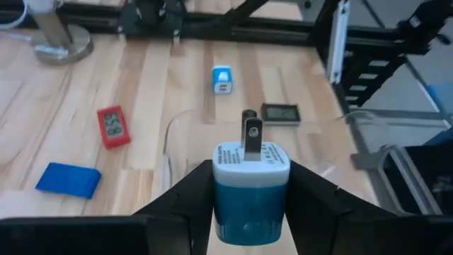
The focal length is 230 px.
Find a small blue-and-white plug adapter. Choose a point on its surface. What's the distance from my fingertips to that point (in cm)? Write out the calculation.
Where the fingertips would meet: pixel (249, 169), depth ≈ 11.0 cm
Small blue-and-white plug adapter: pixel (250, 161), depth ≈ 8.7 cm
Forward = object depth - fingertip depth = 8.7 - 11.0 = -2.3 cm
Right of the fingertips ≈ -0.1 cm
Down from the fingertips ≈ -0.7 cm
Distance = √(forward² + right² + down²) = √((-2.3)² + (-0.1)² + (-0.7)²) = 2.4 cm
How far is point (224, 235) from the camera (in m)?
0.09
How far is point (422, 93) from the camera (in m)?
1.92
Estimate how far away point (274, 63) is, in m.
0.48
